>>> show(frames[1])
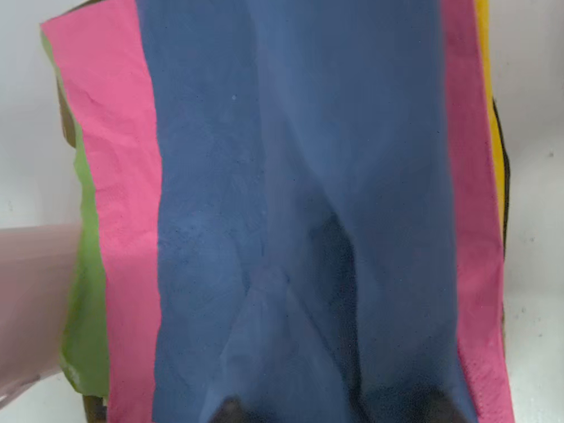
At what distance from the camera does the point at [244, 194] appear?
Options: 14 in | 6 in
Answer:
6 in
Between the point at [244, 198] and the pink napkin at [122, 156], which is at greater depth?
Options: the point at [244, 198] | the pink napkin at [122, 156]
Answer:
the pink napkin at [122, 156]
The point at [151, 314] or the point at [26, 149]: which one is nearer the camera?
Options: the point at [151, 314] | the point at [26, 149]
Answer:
the point at [151, 314]
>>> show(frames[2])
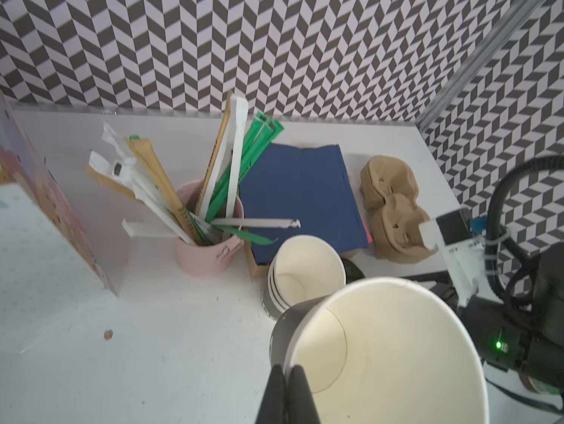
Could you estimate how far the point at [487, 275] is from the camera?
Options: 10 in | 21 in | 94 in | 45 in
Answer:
10 in
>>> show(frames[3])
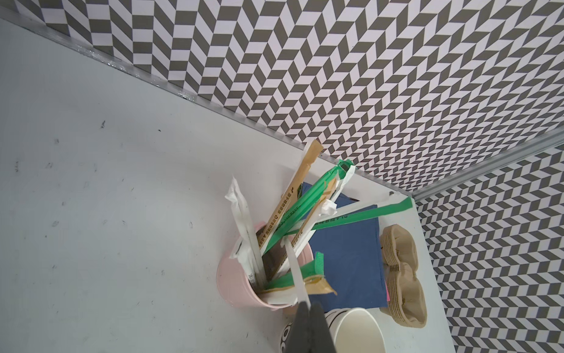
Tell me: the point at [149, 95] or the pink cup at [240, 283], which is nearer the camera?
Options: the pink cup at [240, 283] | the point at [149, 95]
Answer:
the pink cup at [240, 283]
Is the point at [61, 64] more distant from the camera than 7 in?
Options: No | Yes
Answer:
Yes
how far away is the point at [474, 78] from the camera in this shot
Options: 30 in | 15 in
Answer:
15 in
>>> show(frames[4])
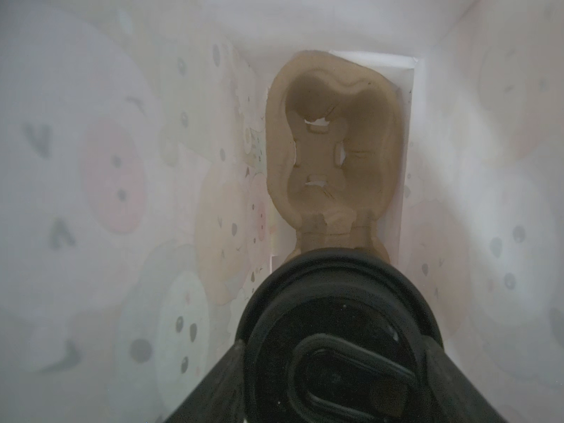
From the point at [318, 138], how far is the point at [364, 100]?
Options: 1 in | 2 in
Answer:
2 in
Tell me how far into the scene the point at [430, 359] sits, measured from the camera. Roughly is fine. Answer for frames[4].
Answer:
3 in
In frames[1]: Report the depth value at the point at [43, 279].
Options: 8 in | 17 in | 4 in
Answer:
8 in
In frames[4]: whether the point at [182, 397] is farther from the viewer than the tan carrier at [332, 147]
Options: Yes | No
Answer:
No
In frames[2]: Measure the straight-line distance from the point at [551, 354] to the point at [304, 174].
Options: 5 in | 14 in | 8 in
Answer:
14 in
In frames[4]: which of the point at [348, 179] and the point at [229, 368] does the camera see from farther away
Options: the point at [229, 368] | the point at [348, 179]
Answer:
the point at [348, 179]
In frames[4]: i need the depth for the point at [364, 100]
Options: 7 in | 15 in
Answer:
7 in
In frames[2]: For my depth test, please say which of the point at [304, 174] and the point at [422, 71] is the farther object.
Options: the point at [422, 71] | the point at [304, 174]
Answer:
the point at [422, 71]
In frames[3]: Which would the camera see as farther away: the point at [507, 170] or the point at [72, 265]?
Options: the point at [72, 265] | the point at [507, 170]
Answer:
the point at [507, 170]
